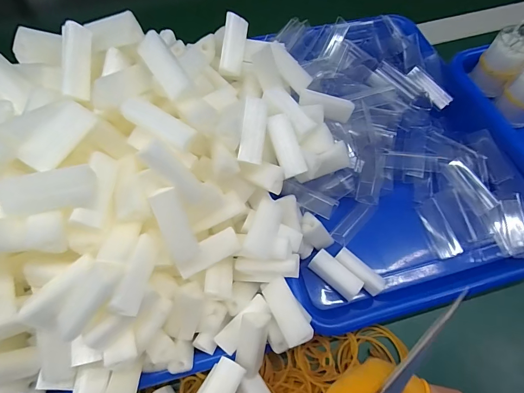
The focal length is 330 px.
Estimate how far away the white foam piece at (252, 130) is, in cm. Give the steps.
Edge pixels: (258, 97), (249, 162)
Real span: about 4.5 cm
Span in the image = sqrt((258 - 249)^2 + (162 - 97)^2) = 66 px
Distance from the camera = focal length * real span / span in the image = 330 * 4.5 / 66 = 22.5 cm
